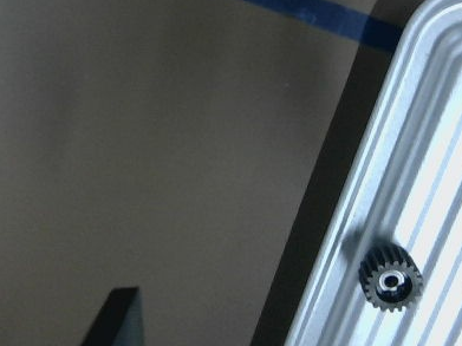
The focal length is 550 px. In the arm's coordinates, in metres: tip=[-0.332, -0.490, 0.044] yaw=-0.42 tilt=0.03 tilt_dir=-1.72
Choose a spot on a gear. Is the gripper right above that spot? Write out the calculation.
Gear: pixel (389, 274)
Spot straight below the gripper: (295, 235)
Offset right in the picture ≈ 0.034 m
Offset up in the picture ≈ -0.011 m
Picture right, in the arm's axes = (cos(yaw), sin(yaw)) = (cos(-0.42), sin(-0.42)) = (0.913, -0.408)
Picture up, in the arm's axes = (-sin(yaw), cos(yaw)) = (0.408, 0.913)
Move = offset right · picture right + offset up · picture up = 0.034 · (0.913, -0.408) + (-0.011) · (0.408, 0.913) = (0.027, -0.024) m
New position = tip + move = (-0.332, -0.490) + (0.027, -0.024) = (-0.305, -0.514) m
Length of the move = √(0.027² + (-0.024)²) = 0.036 m
Lined up (within 0.02 m)? 0.036 ≥ 0.02, so no
